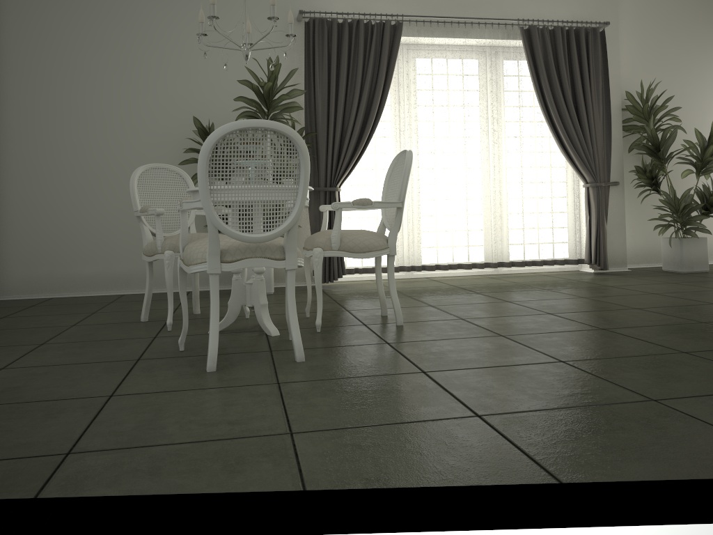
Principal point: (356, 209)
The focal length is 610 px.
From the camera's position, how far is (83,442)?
70.2 inches

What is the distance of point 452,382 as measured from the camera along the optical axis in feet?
7.62

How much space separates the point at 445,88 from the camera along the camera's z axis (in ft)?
20.7

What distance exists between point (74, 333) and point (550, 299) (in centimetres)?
326

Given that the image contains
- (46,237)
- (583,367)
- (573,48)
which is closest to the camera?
(583,367)

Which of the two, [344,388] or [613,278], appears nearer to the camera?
[344,388]

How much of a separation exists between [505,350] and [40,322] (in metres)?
3.09

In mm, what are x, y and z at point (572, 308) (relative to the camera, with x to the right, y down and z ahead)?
(1440, 660, 4107)

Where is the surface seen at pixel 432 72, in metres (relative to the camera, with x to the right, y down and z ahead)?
(0.78, -1.39, 6.28)

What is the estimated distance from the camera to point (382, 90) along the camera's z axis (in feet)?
20.0

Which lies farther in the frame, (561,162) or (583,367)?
(561,162)

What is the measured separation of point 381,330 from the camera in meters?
3.47

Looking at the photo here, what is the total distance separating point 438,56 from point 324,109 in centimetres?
136

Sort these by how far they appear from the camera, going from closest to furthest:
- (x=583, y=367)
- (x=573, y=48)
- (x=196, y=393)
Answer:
(x=196, y=393)
(x=583, y=367)
(x=573, y=48)

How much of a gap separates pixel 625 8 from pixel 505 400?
642 centimetres

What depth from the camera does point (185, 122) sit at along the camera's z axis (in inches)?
232

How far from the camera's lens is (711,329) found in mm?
3245

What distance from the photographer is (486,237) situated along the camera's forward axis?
253 inches

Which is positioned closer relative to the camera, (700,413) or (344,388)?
(700,413)

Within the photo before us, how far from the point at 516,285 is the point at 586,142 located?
1.84m

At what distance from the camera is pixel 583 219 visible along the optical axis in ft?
21.6

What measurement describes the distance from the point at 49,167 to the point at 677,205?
6157mm

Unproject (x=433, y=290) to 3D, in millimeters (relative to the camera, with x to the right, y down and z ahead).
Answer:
(674, 707, 5381)
